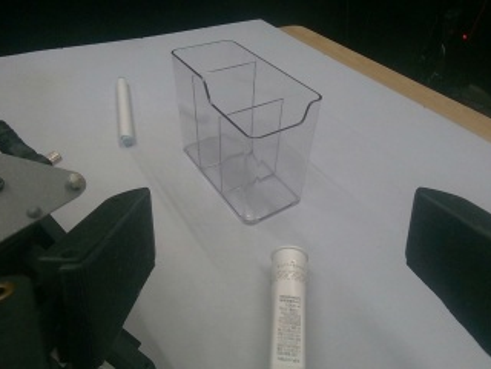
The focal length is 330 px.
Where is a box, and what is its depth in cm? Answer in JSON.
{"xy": [258, 151], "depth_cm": 22.5}
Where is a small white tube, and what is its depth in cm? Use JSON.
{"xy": [289, 257], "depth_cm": 22.4}
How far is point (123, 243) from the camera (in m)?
0.072
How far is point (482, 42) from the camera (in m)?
1.716
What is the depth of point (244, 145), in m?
0.225
